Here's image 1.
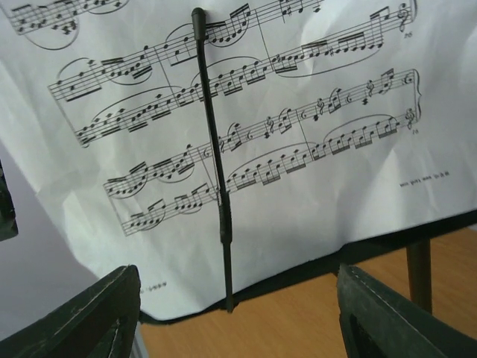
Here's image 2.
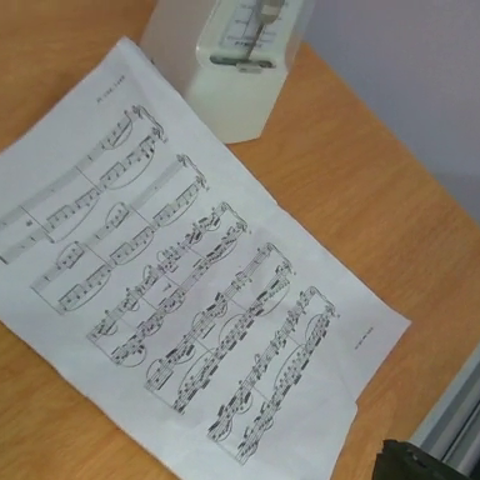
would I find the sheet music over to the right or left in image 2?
left
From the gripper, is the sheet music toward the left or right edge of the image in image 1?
right
